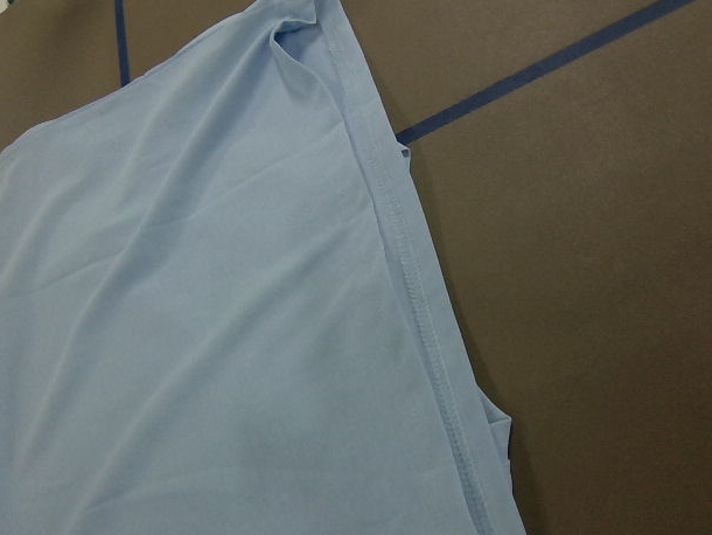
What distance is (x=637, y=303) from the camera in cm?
24.5

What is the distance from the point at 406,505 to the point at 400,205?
0.159m

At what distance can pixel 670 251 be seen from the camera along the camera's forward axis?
246 millimetres

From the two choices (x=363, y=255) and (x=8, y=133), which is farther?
(x=8, y=133)

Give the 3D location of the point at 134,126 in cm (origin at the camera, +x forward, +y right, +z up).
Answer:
(43.8, -17.9, 11.4)

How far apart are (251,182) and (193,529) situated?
0.705 ft

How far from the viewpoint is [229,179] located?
37.6 cm

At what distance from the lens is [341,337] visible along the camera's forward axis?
0.986 feet

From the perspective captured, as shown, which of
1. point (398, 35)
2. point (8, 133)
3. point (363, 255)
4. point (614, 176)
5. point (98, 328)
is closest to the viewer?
point (614, 176)

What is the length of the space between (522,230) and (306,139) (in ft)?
0.517

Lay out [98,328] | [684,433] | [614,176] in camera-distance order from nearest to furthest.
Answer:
[684,433] < [614,176] < [98,328]

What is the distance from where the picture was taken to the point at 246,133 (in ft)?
1.257

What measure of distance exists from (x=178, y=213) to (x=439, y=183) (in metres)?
0.192

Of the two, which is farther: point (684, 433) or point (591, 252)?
point (591, 252)

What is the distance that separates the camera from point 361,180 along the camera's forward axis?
0.329m

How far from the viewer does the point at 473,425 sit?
25.7cm

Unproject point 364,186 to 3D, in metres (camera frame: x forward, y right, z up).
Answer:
(0.326, 0.005, 0.049)

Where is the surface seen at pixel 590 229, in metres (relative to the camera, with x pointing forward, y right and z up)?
(0.264, 0.115, 0.019)

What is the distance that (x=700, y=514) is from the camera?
0.693ft

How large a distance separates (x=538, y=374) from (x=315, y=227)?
15.5 centimetres

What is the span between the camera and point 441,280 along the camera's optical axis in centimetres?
28.7

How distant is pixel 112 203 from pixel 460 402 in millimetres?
309

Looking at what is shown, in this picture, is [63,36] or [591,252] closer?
[591,252]
